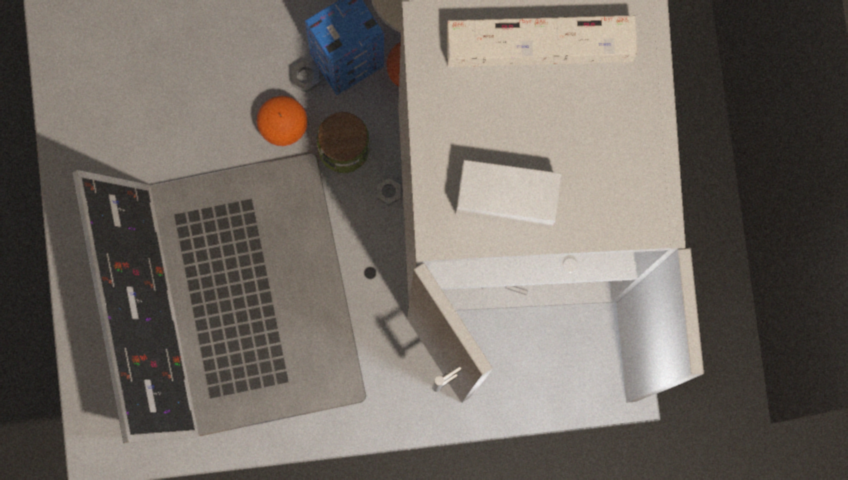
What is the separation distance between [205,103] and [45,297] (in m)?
0.745

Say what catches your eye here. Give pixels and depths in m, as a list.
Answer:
- box (345,43): 2.611 m
- nut (385,184): 2.771 m

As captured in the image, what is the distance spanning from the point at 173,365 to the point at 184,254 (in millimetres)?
162

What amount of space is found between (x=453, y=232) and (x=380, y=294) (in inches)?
23.39

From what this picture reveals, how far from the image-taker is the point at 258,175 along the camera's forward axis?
277.4 cm

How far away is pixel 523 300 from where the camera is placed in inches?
108.41

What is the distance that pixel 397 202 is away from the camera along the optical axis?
2.785 metres

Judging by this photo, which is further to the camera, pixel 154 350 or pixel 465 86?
pixel 154 350

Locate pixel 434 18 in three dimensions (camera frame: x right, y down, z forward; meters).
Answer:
(0.012, -0.249, 2.219)

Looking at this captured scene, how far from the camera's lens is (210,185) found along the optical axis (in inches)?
109.09

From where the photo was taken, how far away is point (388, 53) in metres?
2.814

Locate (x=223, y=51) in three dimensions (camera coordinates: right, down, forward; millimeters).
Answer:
(-285, -268, 2809)

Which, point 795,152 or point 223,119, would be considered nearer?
point 223,119

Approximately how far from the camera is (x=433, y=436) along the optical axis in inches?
107.95

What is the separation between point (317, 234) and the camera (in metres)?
2.765

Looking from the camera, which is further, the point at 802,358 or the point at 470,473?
the point at 470,473

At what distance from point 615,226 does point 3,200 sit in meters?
1.544

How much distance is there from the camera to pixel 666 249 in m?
2.199
